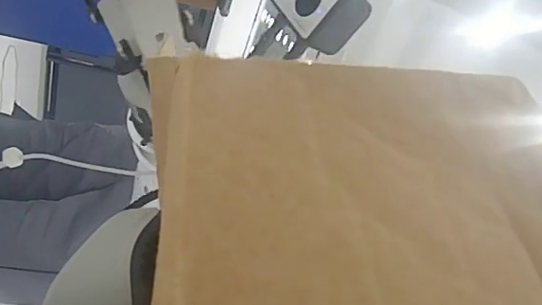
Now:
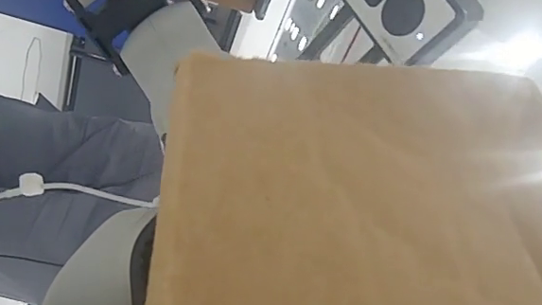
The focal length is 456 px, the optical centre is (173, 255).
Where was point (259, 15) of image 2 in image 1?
[224, 12]
